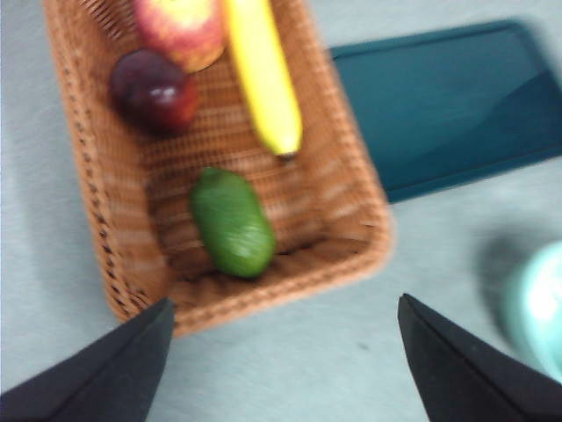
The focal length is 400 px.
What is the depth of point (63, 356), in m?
0.288
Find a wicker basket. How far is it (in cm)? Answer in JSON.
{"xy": [97, 219], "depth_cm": 25.5}
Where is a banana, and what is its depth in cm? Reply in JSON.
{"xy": [262, 80], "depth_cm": 30.8}
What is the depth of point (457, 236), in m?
0.356
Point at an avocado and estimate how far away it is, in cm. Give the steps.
Position in the image: (232, 222)
Opposite edges: (206, 169), (256, 276)
Apparent span = √((256 - 206)² + (276 - 169)²) = 118 px
Actual span ≈ 8.5 cm
Depth = focal length · actual span / apparent span = 400 · 8.5 / 118 = 28.8 cm
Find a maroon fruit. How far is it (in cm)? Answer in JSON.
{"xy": [154, 90], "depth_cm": 27.6}
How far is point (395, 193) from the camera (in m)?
0.355
